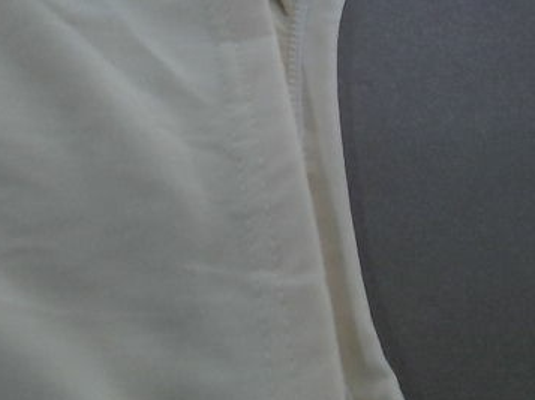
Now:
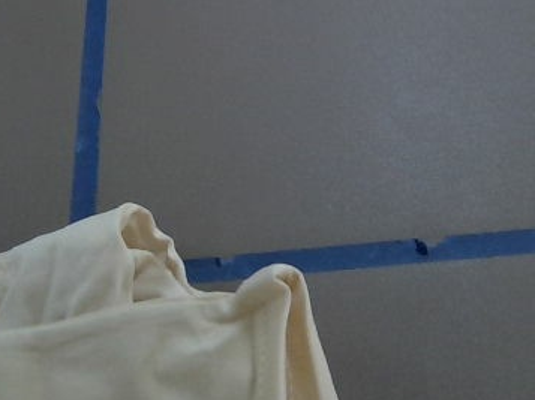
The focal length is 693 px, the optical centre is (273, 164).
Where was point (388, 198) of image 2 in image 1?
out of view
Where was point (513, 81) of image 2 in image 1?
out of view
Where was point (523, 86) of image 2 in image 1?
out of view
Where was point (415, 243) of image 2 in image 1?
out of view
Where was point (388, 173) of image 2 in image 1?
out of view
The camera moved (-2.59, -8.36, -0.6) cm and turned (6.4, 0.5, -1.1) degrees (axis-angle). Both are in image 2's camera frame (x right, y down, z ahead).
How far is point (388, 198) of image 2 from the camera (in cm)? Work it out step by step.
In image 1: out of view, so can't triangulate
Estimated depth ≈ 27.1 cm
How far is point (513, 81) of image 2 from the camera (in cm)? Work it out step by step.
In image 1: out of view, so can't triangulate
Estimated depth ≈ 30.3 cm
